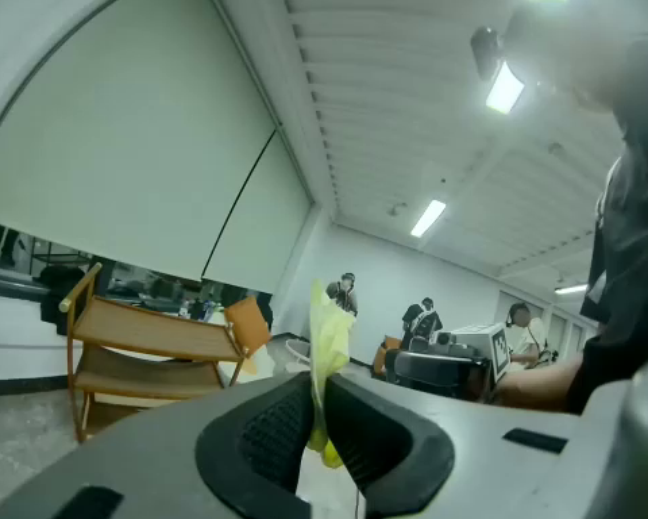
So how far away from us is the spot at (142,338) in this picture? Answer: 0.54 meters
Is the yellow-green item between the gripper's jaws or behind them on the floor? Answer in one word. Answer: Between
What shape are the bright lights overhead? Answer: The bright lights look like rectangular panels.
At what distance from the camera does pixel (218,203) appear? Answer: 1.63 meters
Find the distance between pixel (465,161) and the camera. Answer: 1.92 meters
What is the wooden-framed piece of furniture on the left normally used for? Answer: It looks like a chair, which is normally used for sitting on.
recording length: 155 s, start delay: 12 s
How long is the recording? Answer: The recording is 155 s long.
